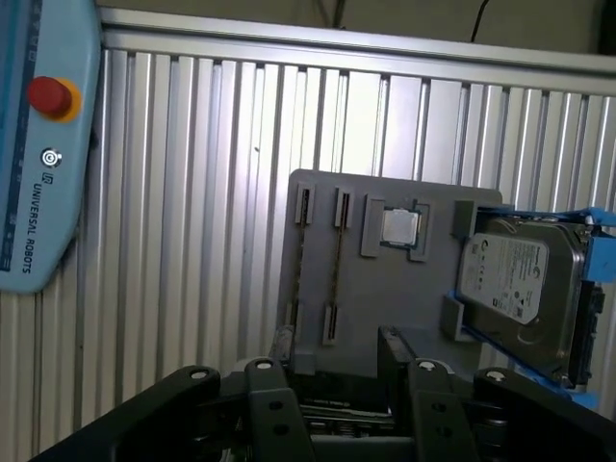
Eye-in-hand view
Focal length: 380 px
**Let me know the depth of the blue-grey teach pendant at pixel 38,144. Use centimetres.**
32.3 cm

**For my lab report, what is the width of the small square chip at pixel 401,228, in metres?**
0.032 m

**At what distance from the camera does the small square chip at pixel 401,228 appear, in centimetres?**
35.5 cm

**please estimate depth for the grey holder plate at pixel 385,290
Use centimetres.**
36.8 cm

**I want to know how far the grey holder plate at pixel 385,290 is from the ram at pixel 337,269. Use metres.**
0.052 m

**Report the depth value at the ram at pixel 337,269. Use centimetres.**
36.0 cm

